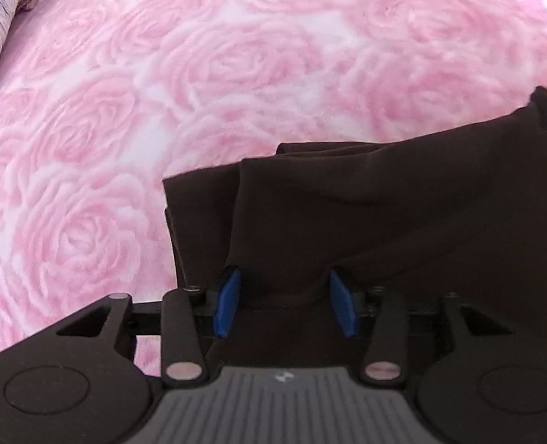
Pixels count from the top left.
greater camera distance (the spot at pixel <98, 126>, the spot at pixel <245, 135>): the spot at pixel <98, 126>
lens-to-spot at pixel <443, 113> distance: 6 inches
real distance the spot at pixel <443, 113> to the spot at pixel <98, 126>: 9 inches
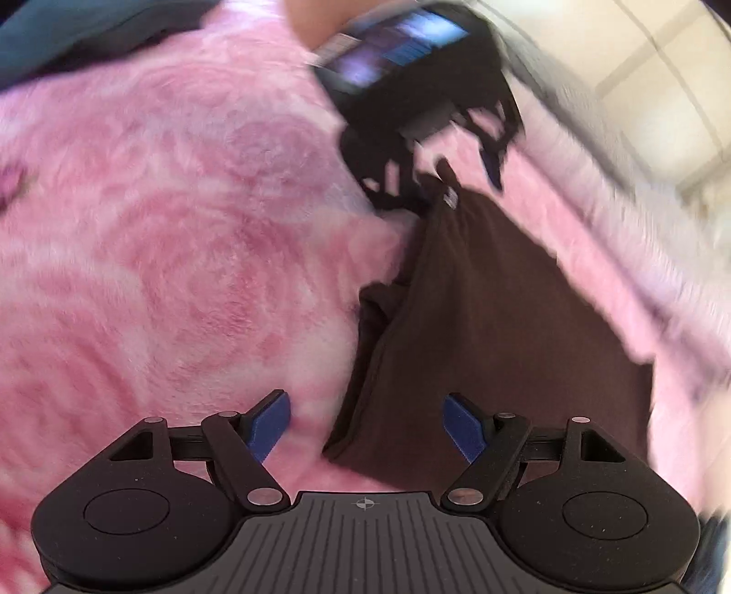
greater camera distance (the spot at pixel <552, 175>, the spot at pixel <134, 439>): the spot at pixel <552, 175>
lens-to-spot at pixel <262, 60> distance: 12 inches
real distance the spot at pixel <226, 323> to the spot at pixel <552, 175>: 26 inches
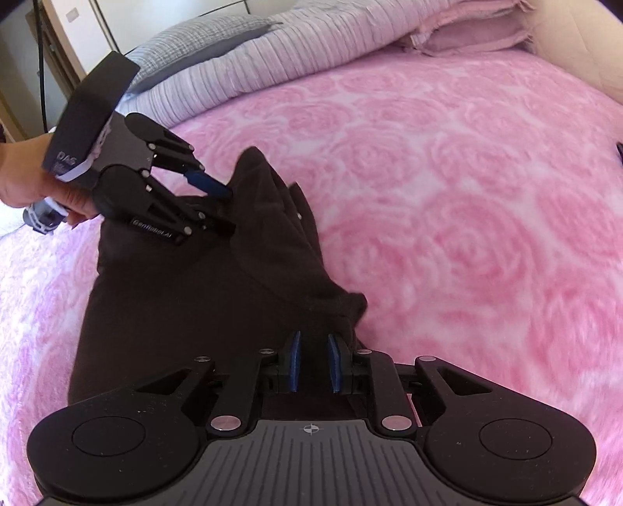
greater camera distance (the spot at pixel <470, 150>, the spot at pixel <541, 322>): the spot at pixel <470, 150>
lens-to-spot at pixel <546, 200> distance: 8 inches
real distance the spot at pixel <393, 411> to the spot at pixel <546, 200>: 11 inches
